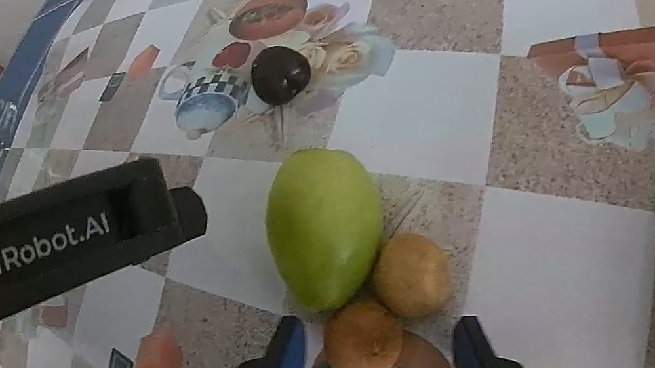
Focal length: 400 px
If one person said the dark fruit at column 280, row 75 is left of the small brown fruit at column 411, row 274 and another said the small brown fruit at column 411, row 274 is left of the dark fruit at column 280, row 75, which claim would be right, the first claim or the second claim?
The first claim.
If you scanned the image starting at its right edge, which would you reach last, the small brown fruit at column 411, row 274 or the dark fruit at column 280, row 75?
The dark fruit.
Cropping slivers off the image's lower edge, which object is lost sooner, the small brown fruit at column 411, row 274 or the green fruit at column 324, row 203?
The small brown fruit.
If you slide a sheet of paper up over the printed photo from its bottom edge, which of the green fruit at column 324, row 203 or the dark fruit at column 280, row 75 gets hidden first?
The green fruit.
